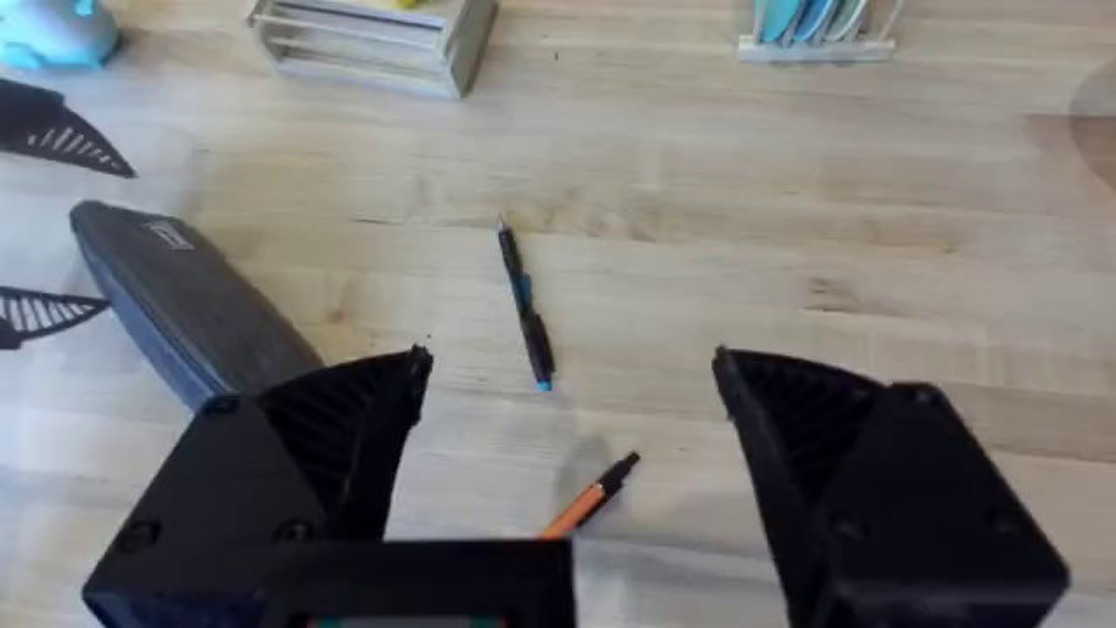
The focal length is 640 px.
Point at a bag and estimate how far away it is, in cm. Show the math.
Position in the image: (192, 306)
Opposite edges: (136, 342), (226, 260)
Apparent size = sqrt((226 - 136)^2 + (342 - 260)^2) = 122 px
Physical size: about 8.7 cm
Depth = focal length * physical size / apparent size = 640 * 8.7 / 122 = 45.6 cm
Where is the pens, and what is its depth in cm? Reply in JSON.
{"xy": [522, 314], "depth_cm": 49.7}
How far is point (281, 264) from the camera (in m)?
0.534
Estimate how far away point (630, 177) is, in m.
0.534
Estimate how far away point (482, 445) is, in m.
0.475
